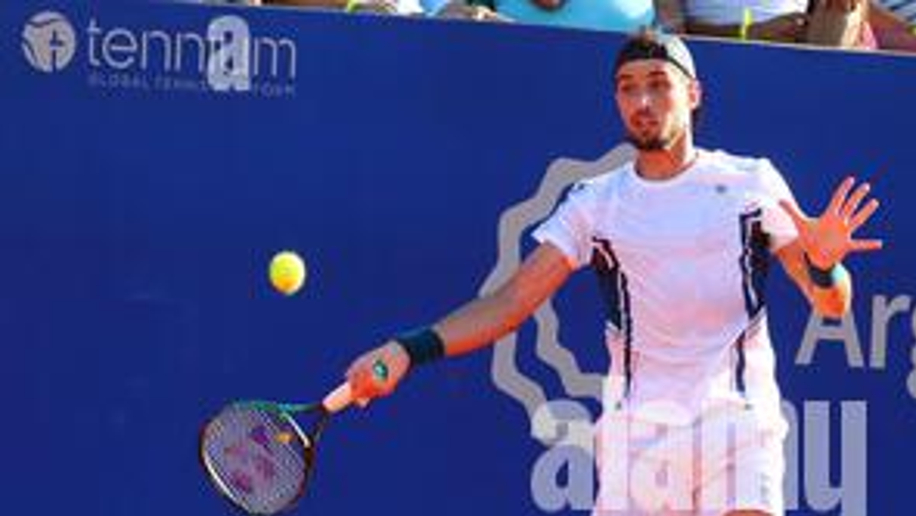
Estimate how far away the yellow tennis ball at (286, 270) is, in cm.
1431.2
